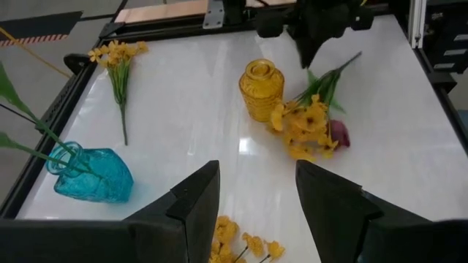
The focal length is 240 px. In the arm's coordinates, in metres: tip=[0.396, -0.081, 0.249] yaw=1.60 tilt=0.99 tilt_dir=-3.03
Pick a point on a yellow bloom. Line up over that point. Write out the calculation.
Yellow bloom: at (254, 241)
Going straight down, the gripper lands at: (268, 260)
Error right in the image ≈ -0.017 m
Error up in the image ≈ 0.020 m
Image right, in the arm's axes = (cos(yaw), sin(yaw)) = (cos(1.60), sin(1.60)) = (-0.029, 1.000)
Image up, in the arm's axes = (-sin(yaw), cos(yaw)) = (-1.000, -0.029)
Move = error right · image right + error up · image up = -0.017 · (-0.029, 1.000) + 0.020 · (-1.000, -0.029) = (-0.020, -0.018) m
Target = tip + move = (0.396, -0.081) + (-0.020, -0.018) = (0.376, -0.099) m
Distance to move = √((-0.020)² + (-0.018)²) = 0.027 m
Already lined up (within 0.02 m)? 0.027 ≥ 0.02, so no
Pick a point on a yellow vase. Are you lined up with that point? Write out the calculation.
Yellow vase: at (262, 79)
Going straight down, the gripper lands at: (268, 260)
Error right in the image ≈ 0.011 m (measured in the arm's xy plane; from this camera angle, the point appears left of the landing spot)
Error up in the image ≈ 0.223 m
Image right, in the arm's axes = (cos(yaw), sin(yaw)) = (cos(1.60), sin(1.60)) = (-0.029, 1.000)
Image up, in the arm's axes = (-sin(yaw), cos(yaw)) = (-1.000, -0.029)
Move = error right · image right + error up · image up = 0.011 · (-0.029, 1.000) + 0.223 · (-1.000, -0.029) = (-0.223, 0.005) m
Target = tip + move = (0.396, -0.081) + (-0.223, 0.005) = (0.173, -0.076) m
Distance to move = √((-0.223)² + 0.005²) = 0.223 m
Lined up (within 0.02 m)? 0.223 ≥ 0.02, so no
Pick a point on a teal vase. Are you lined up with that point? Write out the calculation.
Teal vase: at (95, 180)
Going straight down, the gripper lands at: (268, 260)
Error right in the image ≈ -0.226 m
Error up in the image ≈ 0.089 m
Image right, in the arm's axes = (cos(yaw), sin(yaw)) = (cos(1.60), sin(1.60)) = (-0.029, 1.000)
Image up, in the arm's axes = (-sin(yaw), cos(yaw)) = (-1.000, -0.029)
Move = error right · image right + error up · image up = -0.226 · (-0.029, 1.000) + 0.089 · (-1.000, -0.029) = (-0.082, -0.229) m
Target = tip + move = (0.396, -0.081) + (-0.082, -0.229) = (0.314, -0.310) m
Distance to move = √((-0.082)² + (-0.229)²) = 0.243 m
Lined up (within 0.02 m)? 0.243 ≥ 0.02, so no
